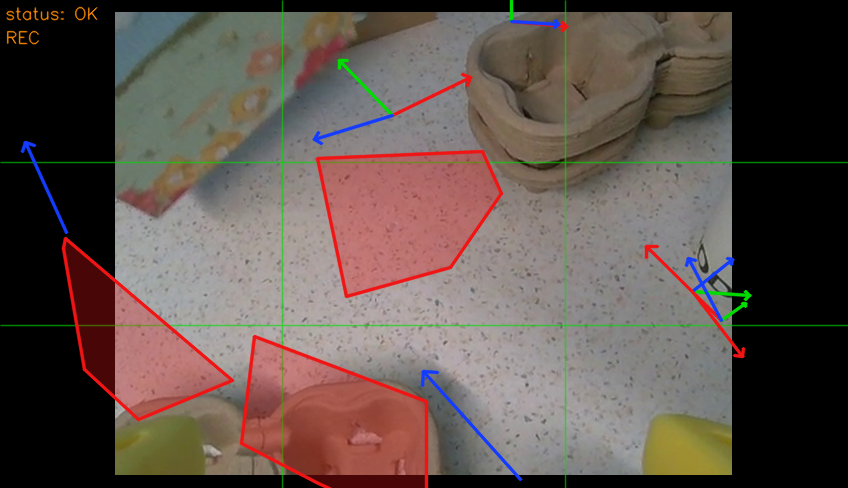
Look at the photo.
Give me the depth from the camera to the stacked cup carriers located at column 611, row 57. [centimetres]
32.9 centimetres
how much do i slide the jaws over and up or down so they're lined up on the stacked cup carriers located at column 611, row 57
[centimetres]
12.3 centimetres to the right / 3.6 centimetres up
